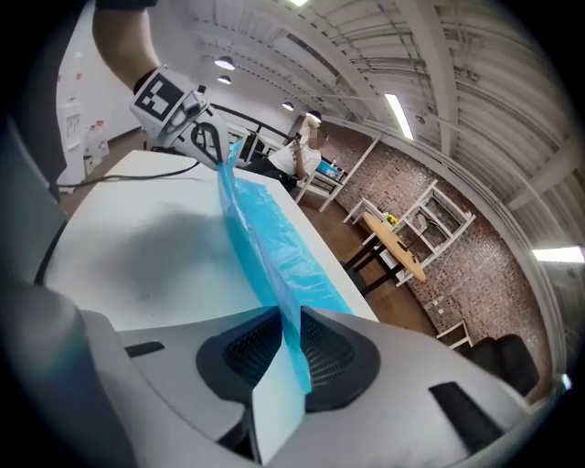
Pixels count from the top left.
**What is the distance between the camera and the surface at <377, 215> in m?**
2.64 metres.

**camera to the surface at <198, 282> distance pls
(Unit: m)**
0.17 metres.

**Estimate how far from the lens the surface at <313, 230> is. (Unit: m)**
0.44 metres.

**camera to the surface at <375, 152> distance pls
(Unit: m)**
3.30 metres.

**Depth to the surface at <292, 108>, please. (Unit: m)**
4.73 metres.

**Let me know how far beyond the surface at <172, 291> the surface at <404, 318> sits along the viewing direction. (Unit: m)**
1.55 metres.

